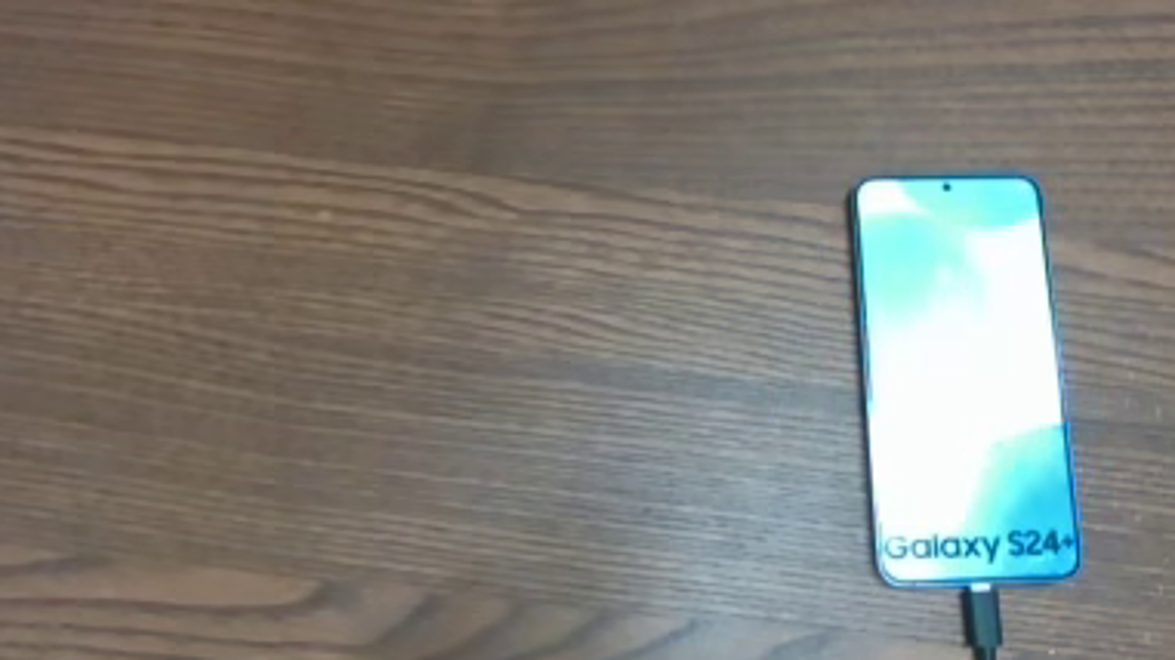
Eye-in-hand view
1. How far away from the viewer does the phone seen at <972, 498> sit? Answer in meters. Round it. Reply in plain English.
Looking through the camera, the phone seen at <972, 498> is about 0.37 m away.
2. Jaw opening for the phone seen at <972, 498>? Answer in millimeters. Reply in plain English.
The physical width of the phone seen at <972, 498> comes out to 74 mm.
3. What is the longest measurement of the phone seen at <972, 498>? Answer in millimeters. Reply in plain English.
The longest measurement of the phone seen at <972, 498> is around 156 mm.
